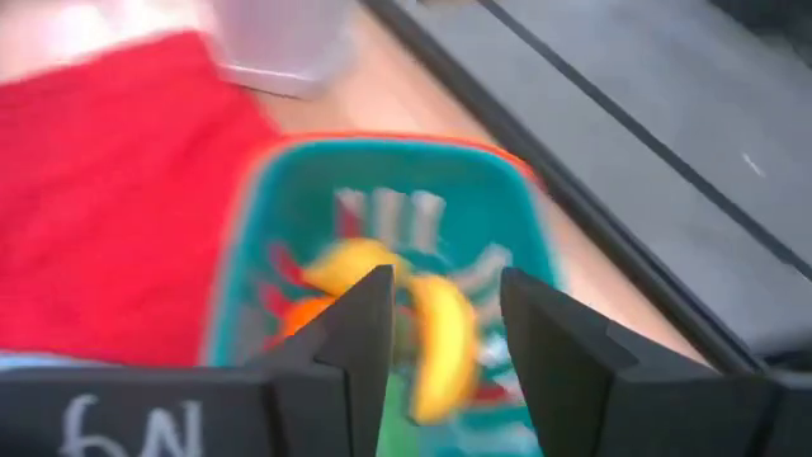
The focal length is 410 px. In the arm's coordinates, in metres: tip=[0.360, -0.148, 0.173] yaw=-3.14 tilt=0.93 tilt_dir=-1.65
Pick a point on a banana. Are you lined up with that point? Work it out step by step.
Banana: pixel (437, 337)
Going straight down, the gripper lands at: (391, 407)
Gap right in the picture: about 0.025 m
Gap up in the picture: about 0.037 m
Picture right, in the arm's axes = (cos(yaw), sin(yaw)) = (cos(-3.14), sin(-3.14)) = (-1.000, -0.002)
Picture up, in the arm's axes = (-sin(yaw), cos(yaw)) = (0.002, -1.000)
Move = gap right * picture right + gap up * picture up = 0.025 * (-1.000, -0.002) + 0.037 * (0.002, -1.000) = (-0.025, -0.037) m
Goal = tip + move = (0.360, -0.148) + (-0.025, -0.037) = (0.335, -0.185) m
Distance to move = sqrt((-0.025)^2 + (-0.037)^2) = 0.045 m
Lined up (within 0.02 m)? 0.045 >= 0.02, so no
